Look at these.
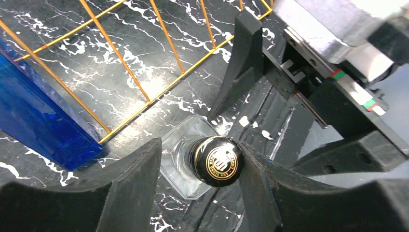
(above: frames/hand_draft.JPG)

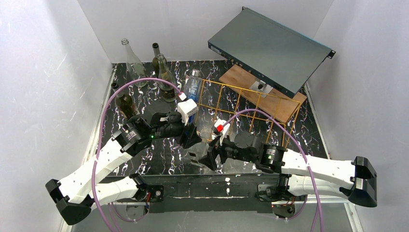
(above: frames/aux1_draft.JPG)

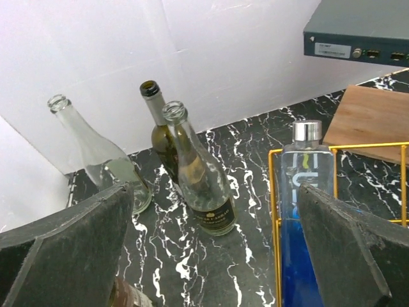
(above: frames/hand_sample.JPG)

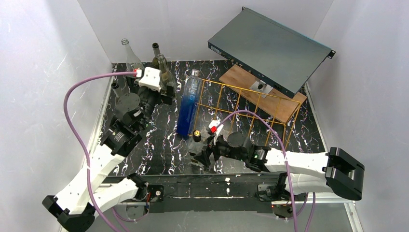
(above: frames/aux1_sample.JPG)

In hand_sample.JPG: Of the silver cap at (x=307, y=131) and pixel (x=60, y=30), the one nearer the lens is the silver cap at (x=307, y=131).
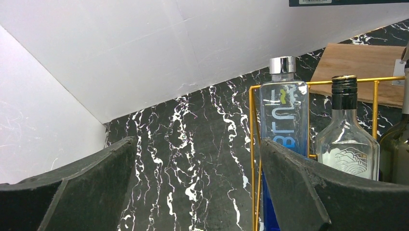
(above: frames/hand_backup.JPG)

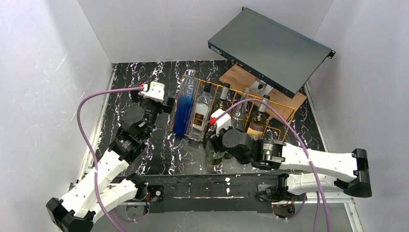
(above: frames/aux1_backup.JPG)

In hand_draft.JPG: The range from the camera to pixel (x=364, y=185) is four centimetres.
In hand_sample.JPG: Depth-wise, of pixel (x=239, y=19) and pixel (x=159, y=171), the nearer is pixel (x=239, y=19).
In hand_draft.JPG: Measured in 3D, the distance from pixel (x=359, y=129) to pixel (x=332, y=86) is three centimetres.
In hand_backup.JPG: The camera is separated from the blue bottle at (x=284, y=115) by twenty-eight centimetres.
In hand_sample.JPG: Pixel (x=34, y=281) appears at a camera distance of seven centimetres.
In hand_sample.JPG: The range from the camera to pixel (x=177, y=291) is forty-nine centimetres.
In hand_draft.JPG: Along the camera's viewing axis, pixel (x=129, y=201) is eight centimetres out.
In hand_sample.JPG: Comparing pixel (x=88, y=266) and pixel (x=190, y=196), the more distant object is pixel (x=190, y=196).
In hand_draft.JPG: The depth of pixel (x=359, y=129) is thirteen centimetres.
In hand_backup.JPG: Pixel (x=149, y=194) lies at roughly fifty centimetres from the camera.
